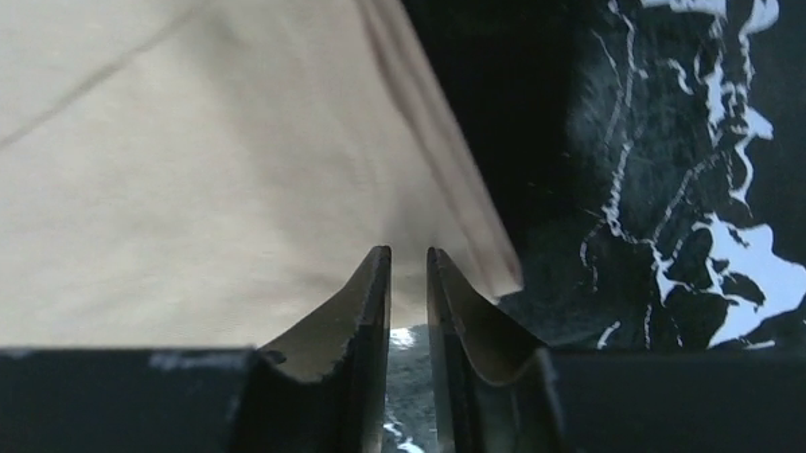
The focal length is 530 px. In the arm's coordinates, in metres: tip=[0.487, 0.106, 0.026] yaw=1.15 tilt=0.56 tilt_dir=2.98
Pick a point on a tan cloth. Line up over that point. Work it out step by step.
Tan cloth: at (214, 118)
Spot straight below the gripper: (414, 241)
Offset right in the image ≈ -0.062 m
Offset up in the image ≈ 0.037 m
Image right, in the arm's axes = (cos(yaw), sin(yaw)) = (cos(1.15), sin(1.15)) = (0.408, 0.913)
Image up, in the arm's axes = (-sin(yaw), cos(yaw)) = (-0.913, 0.408)
Move = offset right · image right + offset up · image up = -0.062 · (0.408, 0.913) + 0.037 · (-0.913, 0.408) = (-0.059, -0.042) m
Target = tip + move = (0.487, 0.106) + (-0.059, -0.042) = (0.428, 0.064) m
Distance to move = √((-0.059)² + (-0.042)²) = 0.072 m
Lined up before moving (within 0.02 m)? 0.072 ≥ 0.02, so no
